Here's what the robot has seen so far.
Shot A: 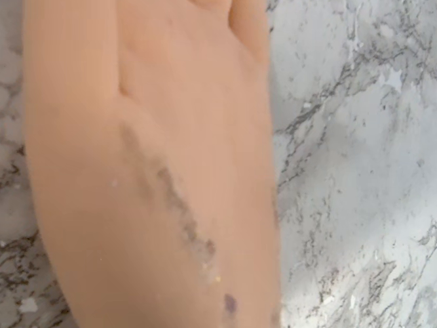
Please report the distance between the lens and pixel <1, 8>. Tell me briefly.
Close to 10.1 centimetres.
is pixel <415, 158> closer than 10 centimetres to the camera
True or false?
False
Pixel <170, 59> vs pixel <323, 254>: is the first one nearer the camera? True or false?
True
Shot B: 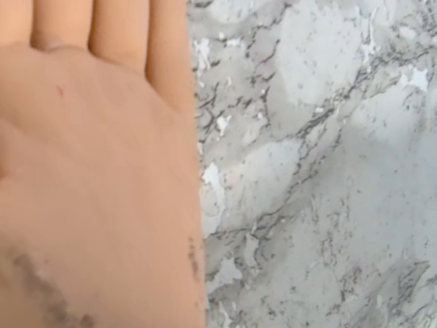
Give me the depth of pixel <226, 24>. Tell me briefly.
I'd say 18.7 centimetres.
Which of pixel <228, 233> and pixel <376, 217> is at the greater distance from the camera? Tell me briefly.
Farther: pixel <376, 217>
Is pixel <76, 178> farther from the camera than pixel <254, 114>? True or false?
False
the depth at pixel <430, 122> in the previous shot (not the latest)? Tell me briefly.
That's 35.6 centimetres.
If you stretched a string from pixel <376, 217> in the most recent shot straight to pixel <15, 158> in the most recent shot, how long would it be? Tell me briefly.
Roughly 22.5 centimetres in a straight line.
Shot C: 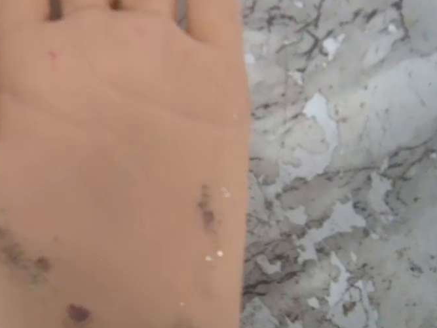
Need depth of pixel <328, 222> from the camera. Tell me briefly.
16.9 centimetres, roughly.
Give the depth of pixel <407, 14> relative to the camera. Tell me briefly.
Approximately 18.2 centimetres.
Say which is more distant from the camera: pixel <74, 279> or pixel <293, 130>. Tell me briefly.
That's pixel <293, 130>.
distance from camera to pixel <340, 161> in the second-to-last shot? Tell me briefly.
24.4 centimetres, roughly.
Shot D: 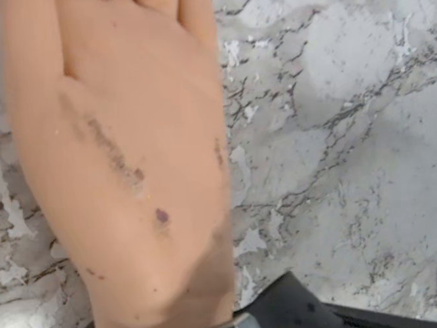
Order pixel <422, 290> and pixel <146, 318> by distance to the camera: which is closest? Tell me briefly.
That's pixel <146, 318>.
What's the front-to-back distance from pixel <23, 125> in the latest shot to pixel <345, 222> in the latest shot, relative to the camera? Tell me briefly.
By about 13.8 centimetres.
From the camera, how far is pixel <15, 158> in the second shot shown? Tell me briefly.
8.5 centimetres from the camera.
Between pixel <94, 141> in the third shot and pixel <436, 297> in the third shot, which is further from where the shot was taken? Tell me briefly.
Looks like pixel <436, 297> in the third shot.
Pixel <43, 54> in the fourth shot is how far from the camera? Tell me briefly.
About 12.0 centimetres.
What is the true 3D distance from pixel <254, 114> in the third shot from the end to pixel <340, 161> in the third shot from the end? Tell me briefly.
~6.6 centimetres
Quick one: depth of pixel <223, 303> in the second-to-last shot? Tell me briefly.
10.7 centimetres, roughly.
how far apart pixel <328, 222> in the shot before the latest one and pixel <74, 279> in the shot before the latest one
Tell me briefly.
Around 10.2 centimetres.
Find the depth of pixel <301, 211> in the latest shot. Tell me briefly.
Around 23.5 centimetres.
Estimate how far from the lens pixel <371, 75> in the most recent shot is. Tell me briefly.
About 27.4 centimetres from the camera.
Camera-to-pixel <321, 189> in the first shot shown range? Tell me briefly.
23.4 centimetres.
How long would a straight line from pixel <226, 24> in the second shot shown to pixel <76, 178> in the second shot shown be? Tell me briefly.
Best guess: 11.2 centimetres.
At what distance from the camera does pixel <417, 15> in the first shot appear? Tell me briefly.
33.0 centimetres from the camera.
